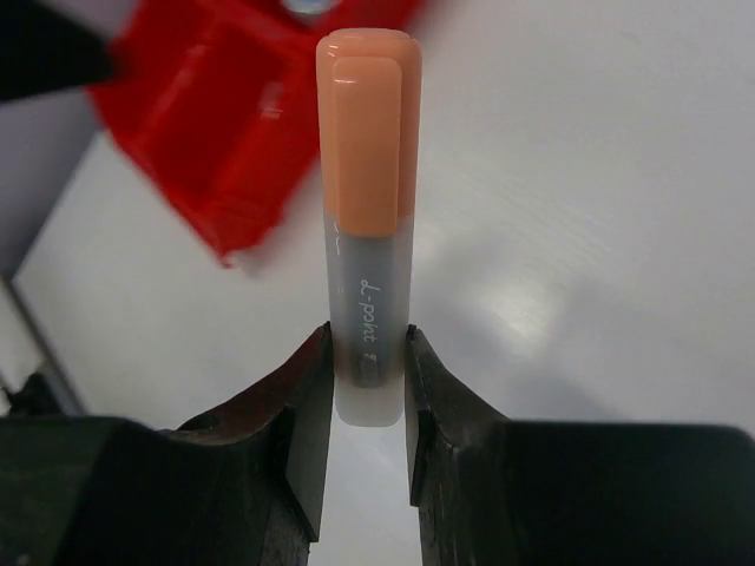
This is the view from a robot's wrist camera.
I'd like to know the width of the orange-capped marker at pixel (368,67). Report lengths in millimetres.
21 millimetres.
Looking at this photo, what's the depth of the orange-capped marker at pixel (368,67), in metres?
0.097 metres.
